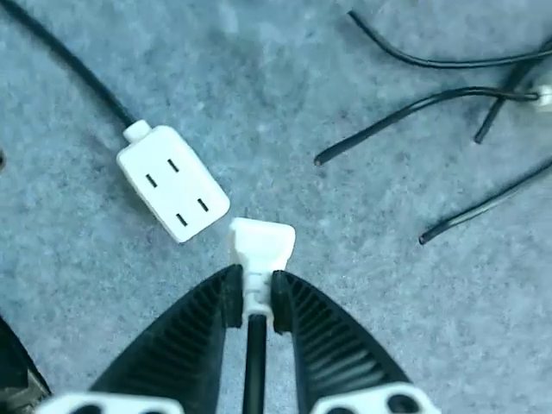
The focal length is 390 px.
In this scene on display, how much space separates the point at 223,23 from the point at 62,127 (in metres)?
0.09

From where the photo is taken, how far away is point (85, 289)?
0.651ft

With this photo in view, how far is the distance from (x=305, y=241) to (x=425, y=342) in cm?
9.4

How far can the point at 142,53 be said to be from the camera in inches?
7.00

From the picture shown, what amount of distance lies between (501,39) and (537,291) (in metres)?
0.14

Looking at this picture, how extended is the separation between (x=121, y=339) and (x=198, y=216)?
0.09 metres

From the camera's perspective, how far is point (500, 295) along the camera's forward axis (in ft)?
0.72

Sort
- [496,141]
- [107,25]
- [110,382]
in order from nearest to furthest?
1. [110,382]
2. [107,25]
3. [496,141]

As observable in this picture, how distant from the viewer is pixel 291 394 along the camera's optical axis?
0.22 metres

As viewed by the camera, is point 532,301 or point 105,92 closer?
point 105,92

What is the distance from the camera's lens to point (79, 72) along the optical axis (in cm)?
17.6

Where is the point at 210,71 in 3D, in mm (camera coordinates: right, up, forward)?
(-35, 64, 182)

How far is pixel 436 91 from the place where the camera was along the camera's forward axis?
19.4cm

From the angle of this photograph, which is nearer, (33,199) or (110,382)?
(110,382)

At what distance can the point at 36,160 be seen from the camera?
0.18 metres

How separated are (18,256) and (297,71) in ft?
0.54

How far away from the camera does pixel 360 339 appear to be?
9.4 cm

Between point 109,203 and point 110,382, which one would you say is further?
point 109,203

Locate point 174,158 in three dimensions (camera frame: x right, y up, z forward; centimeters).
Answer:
(-4.9, 2.2, 17.1)

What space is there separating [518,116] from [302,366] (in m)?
0.18

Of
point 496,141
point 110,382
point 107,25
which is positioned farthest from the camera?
point 496,141

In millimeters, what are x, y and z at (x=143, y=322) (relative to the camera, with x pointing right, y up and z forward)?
(-75, -60, 205)

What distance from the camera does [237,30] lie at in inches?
7.07
